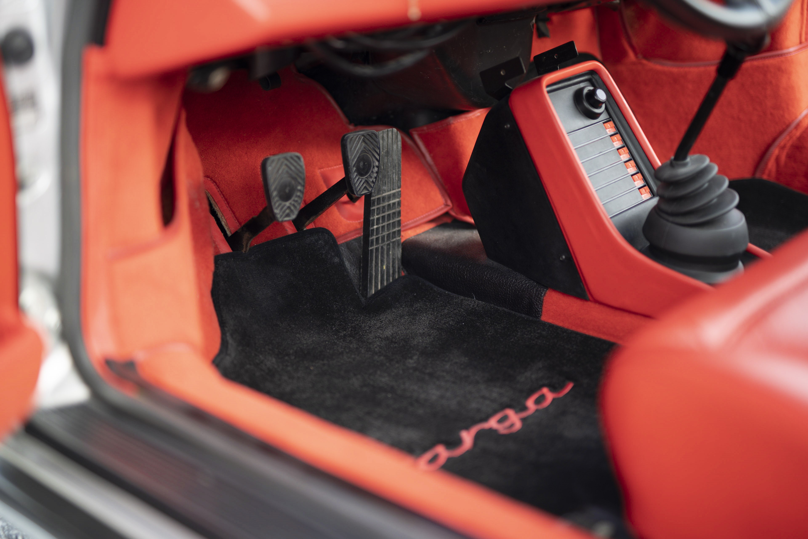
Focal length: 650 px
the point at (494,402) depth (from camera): 0.75 metres
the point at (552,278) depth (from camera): 0.89 metres
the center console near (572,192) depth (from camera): 0.82 metres
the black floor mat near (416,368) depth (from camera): 0.83 metres
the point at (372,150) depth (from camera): 0.95 metres
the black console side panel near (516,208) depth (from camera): 0.89 metres
